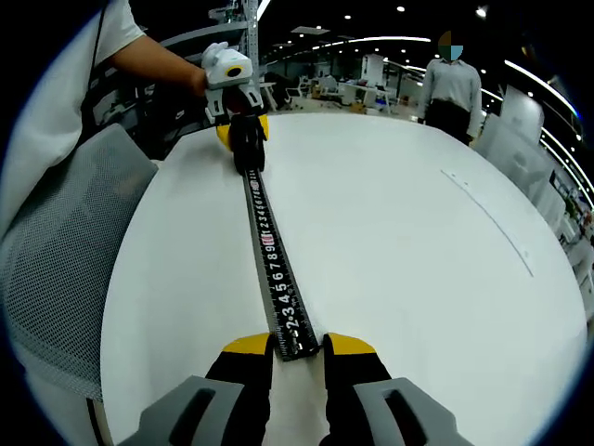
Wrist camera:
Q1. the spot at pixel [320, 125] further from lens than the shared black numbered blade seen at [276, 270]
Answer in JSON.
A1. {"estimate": true}

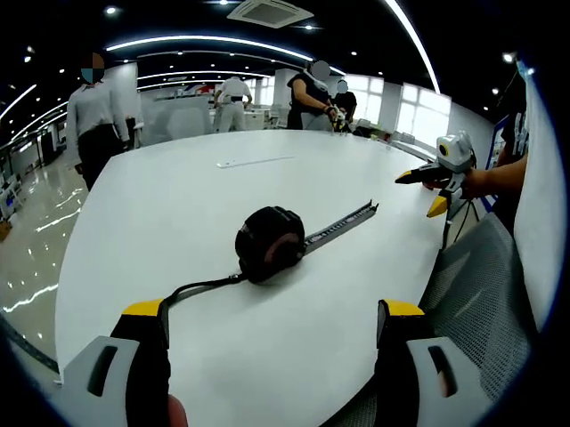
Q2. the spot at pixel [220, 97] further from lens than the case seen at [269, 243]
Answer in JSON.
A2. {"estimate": true}

